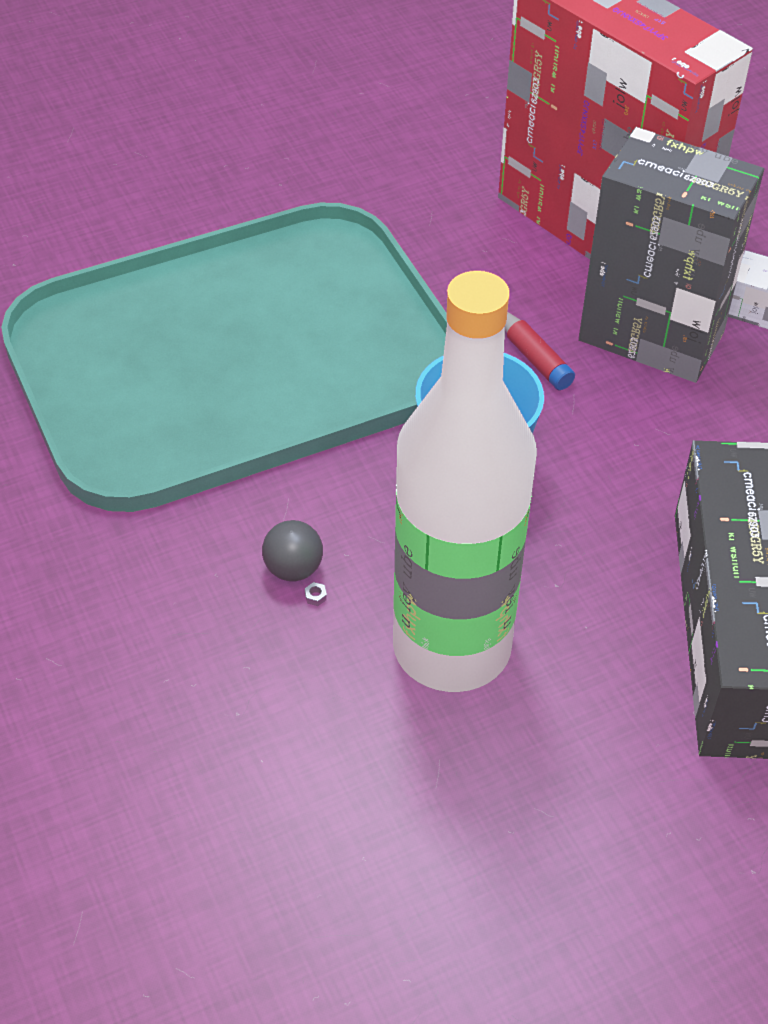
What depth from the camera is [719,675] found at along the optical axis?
88.8cm

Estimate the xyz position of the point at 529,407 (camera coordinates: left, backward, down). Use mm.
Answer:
(-97, -1044, -70)

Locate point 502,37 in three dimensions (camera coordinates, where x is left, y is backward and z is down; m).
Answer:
(-0.107, -1.409, -0.428)

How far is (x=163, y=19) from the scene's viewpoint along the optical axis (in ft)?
4.666

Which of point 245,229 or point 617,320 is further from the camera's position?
point 245,229

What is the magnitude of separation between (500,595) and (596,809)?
0.140m

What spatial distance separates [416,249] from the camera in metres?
1.228

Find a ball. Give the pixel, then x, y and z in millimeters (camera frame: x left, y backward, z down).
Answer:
(292,550), at (58, -994, 25)

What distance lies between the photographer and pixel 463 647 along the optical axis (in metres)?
0.932

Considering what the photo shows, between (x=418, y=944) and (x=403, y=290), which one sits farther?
(x=403, y=290)

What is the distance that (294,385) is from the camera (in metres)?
1.130

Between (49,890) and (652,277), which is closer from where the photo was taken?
(49,890)

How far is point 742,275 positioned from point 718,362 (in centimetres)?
6.7

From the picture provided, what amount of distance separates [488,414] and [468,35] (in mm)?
716

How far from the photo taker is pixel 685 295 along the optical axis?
1.084 meters

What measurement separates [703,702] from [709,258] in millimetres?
309

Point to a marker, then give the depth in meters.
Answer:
[539,353], 1.133 meters

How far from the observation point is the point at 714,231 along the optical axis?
103.3cm

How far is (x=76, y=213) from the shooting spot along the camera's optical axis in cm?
125.2
